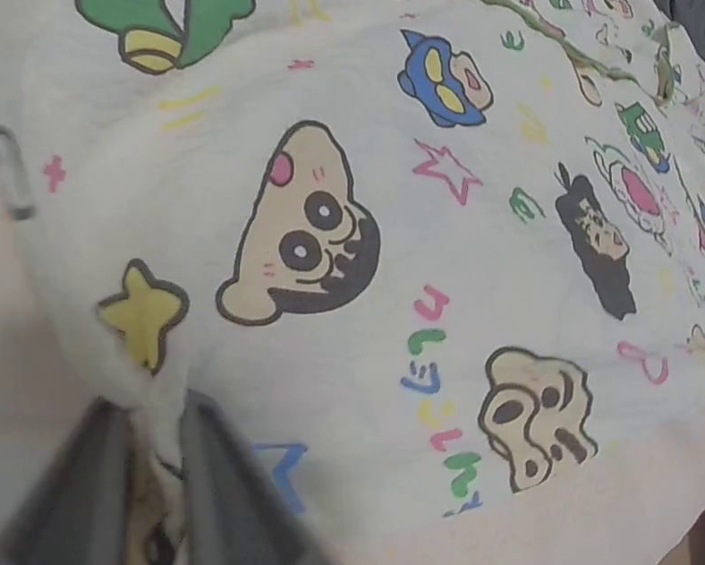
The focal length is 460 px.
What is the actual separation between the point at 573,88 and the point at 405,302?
18.2 cm

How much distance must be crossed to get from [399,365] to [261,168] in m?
0.051

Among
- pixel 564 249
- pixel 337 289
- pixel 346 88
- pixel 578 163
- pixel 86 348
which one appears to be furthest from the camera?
pixel 578 163

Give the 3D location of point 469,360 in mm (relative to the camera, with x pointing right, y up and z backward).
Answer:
(27, -18, -113)

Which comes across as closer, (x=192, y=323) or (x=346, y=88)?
(x=192, y=323)

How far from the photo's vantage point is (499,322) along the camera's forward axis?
0.124 m

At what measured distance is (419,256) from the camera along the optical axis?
0.116 metres

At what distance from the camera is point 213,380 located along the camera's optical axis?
85 mm

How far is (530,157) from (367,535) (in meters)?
0.138

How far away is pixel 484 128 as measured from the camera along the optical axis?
0.533 ft

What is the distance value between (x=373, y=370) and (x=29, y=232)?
0.073 metres

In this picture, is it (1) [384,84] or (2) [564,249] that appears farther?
(2) [564,249]

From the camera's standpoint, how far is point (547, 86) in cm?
20.8

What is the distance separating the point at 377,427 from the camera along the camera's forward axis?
9.6 centimetres

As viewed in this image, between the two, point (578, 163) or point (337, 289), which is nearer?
point (337, 289)

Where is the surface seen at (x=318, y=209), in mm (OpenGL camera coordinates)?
(-7, 16, -105)

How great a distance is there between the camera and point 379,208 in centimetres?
11.5

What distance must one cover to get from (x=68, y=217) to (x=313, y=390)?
5.8 cm

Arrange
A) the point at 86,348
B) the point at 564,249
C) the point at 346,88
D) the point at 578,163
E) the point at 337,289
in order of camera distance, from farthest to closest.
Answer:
the point at 578,163, the point at 564,249, the point at 346,88, the point at 337,289, the point at 86,348

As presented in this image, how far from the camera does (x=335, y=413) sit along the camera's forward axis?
92 mm

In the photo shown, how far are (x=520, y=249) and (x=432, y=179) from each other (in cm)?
3.6

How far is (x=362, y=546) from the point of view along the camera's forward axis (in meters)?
0.093

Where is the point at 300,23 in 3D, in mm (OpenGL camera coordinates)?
(-11, 76, -127)
